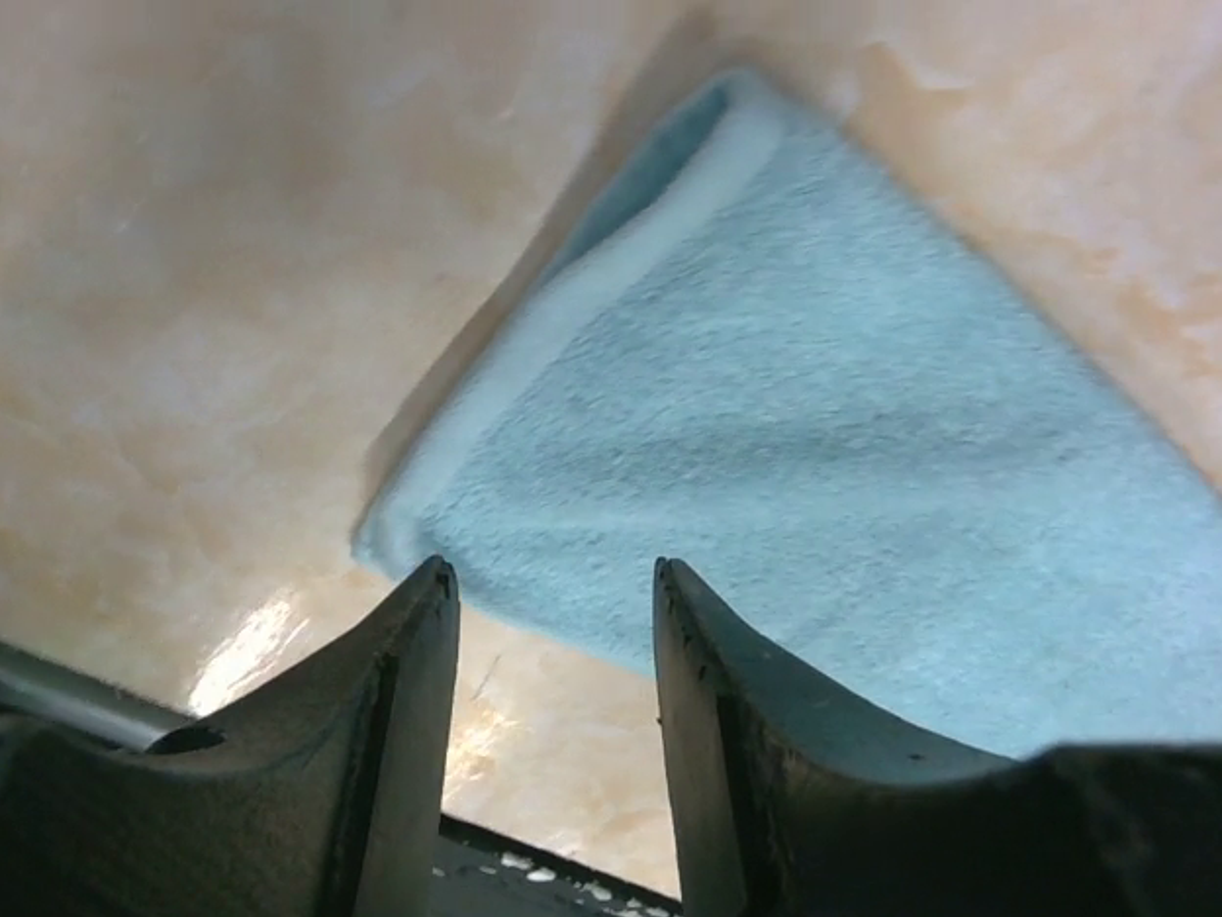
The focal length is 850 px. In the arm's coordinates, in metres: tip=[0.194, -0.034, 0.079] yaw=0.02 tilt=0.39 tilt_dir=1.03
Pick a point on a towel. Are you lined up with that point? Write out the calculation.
Towel: pixel (774, 400)
Spot straight below the gripper: (492, 401)
Error right in the image: about 0.076 m
Error up in the image: about -0.007 m
Image right, in the arm's axes = (cos(yaw), sin(yaw)) = (cos(0.02), sin(0.02)) = (1.000, 0.020)
Image up, in the arm's axes = (-sin(yaw), cos(yaw)) = (-0.020, 1.000)
Move = error right * image right + error up * image up = 0.076 * (1.000, 0.020) + (-0.007) * (-0.020, 1.000) = (0.076, -0.005) m
Target = tip + move = (0.194, -0.034) + (0.076, -0.005) = (0.270, -0.039) m
Distance to move = sqrt(0.076^2 + (-0.005)^2) = 0.076 m
Lined up (within 0.02 m)? 0.076 >= 0.02, so no
